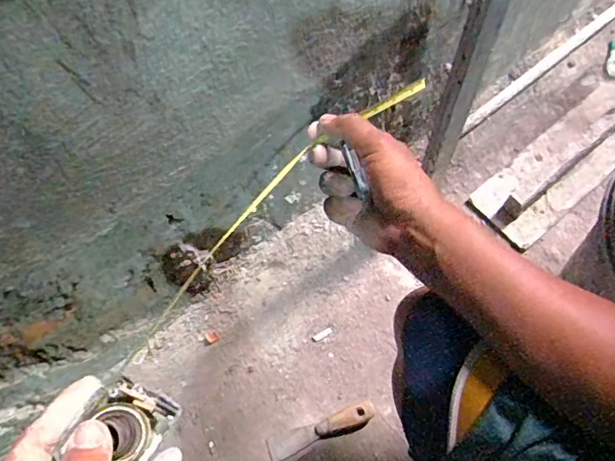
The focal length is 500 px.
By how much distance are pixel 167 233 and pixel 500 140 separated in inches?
26.69

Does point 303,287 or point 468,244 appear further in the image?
point 303,287

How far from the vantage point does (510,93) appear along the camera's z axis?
102.0 centimetres

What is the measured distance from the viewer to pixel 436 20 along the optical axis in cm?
72.5

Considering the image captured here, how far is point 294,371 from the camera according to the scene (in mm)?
798

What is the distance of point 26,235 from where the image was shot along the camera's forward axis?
1.682 ft

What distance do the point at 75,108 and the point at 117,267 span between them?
0.27 meters

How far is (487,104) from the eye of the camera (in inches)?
39.73

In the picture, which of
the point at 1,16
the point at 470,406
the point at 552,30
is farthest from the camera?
the point at 552,30

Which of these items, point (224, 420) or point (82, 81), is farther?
point (224, 420)

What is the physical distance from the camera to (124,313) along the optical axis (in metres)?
0.76

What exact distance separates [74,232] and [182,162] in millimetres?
131

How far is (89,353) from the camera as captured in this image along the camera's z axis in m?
0.77

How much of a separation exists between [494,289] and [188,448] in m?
0.59

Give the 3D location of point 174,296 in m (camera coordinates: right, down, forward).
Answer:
(-0.207, 0.107, 0.822)

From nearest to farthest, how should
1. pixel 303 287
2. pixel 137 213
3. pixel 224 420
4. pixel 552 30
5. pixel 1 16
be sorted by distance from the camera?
pixel 1 16 → pixel 137 213 → pixel 224 420 → pixel 303 287 → pixel 552 30

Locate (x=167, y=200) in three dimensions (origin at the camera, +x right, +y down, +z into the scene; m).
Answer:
(-0.161, -0.034, 0.616)

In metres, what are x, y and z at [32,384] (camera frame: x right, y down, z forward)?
(-0.364, 0.209, 0.711)

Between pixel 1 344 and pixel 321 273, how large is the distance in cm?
45.7

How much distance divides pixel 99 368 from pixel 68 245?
307 mm

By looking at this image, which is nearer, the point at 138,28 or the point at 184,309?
the point at 138,28

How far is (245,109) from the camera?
0.58 metres

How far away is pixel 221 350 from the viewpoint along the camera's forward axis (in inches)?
32.77
